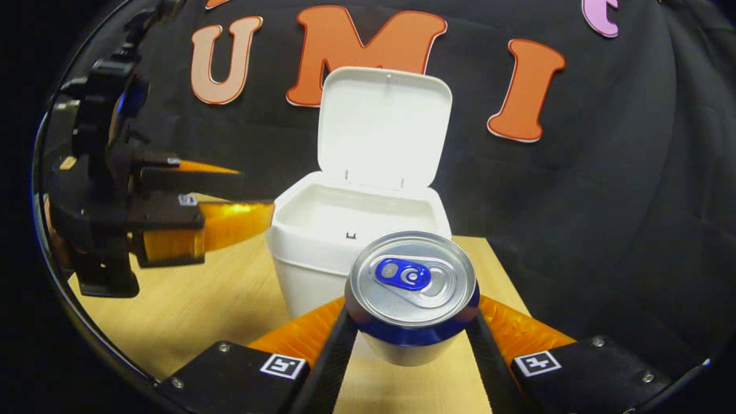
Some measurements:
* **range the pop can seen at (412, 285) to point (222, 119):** 81.4 cm.
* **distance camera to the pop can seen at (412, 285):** 10.5 cm.
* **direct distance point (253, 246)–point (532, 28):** 95.2 cm.
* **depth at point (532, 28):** 34.9 cm.
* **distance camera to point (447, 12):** 38.3 cm.
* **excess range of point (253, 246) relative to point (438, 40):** 21.5 cm.
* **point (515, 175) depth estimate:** 60.1 cm.
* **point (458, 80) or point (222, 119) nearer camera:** Point (458, 80).
